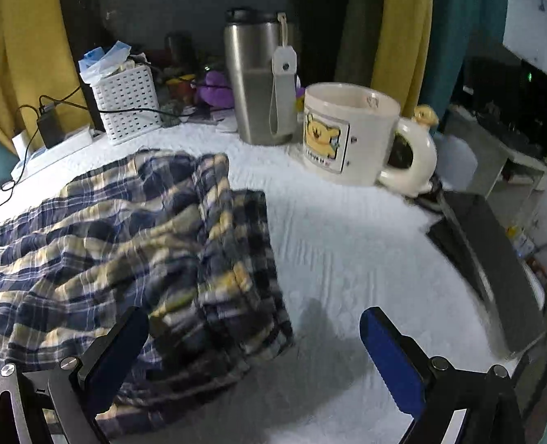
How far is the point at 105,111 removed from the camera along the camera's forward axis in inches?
11.46

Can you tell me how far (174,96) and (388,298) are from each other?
462mm

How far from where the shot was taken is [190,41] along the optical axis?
0.369 m

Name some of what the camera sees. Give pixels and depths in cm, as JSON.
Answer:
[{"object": "pants", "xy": [225, 251], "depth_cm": 10.6}, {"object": "mug", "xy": [347, 133], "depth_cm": 20.8}, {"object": "steel tumbler", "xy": [257, 76], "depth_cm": 23.8}]

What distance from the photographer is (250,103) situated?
0.266 meters

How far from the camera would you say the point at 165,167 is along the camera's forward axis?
15.2 centimetres

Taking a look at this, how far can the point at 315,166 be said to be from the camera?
9.95 inches

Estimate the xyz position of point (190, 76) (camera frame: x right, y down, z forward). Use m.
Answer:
(-0.154, -0.282, 0.407)

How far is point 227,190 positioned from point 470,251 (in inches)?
7.85

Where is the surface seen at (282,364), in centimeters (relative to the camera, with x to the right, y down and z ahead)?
(0.6, 8.1, 12.7)

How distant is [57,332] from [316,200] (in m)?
0.228

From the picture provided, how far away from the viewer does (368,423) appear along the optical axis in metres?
0.099

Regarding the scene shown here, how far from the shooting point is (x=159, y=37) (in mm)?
341

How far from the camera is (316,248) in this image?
7.45 inches

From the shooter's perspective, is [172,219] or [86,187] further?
[86,187]

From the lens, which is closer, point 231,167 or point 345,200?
point 345,200

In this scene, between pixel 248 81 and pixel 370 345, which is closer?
pixel 370 345

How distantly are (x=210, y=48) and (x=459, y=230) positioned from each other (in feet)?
1.593
